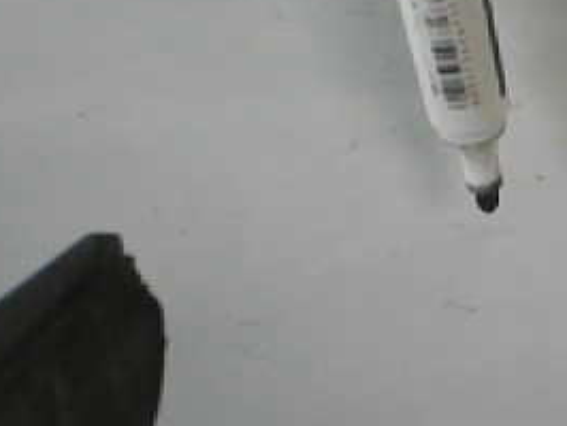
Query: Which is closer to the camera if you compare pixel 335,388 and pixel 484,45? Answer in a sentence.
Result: Checking pixel 335,388 against pixel 484,45, the one with less depth is pixel 484,45.
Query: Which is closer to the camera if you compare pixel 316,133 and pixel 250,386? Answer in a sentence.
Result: Checking pixel 316,133 against pixel 250,386, the one with less depth is pixel 316,133.
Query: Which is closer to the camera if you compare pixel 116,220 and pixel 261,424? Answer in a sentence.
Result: Checking pixel 116,220 against pixel 261,424, the one with less depth is pixel 116,220.
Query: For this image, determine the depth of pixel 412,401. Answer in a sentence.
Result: From the lens, pixel 412,401 is about 26.2 centimeters away.
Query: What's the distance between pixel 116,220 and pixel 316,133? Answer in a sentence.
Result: Measured in 3D, the distance from pixel 116,220 to pixel 316,133 is 4.8 centimeters.
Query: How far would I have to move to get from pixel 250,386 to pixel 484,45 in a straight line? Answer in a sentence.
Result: The distance of pixel 250,386 from pixel 484,45 is about 12.3 centimeters.
